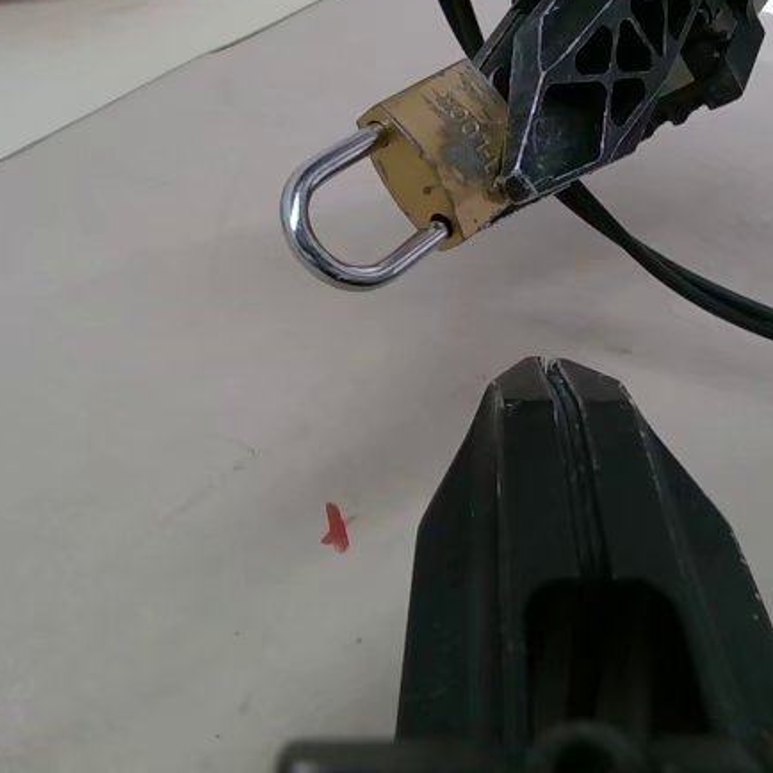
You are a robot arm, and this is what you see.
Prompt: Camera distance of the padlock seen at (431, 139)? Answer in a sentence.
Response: The camera is separated from the padlock seen at (431, 139) by 10.2 cm.

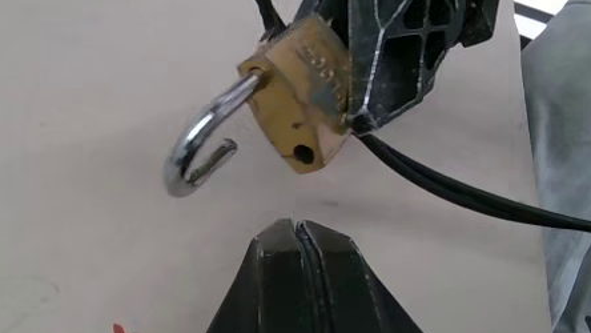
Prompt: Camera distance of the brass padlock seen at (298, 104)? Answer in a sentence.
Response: The camera is separated from the brass padlock seen at (298, 104) by 9.4 cm.

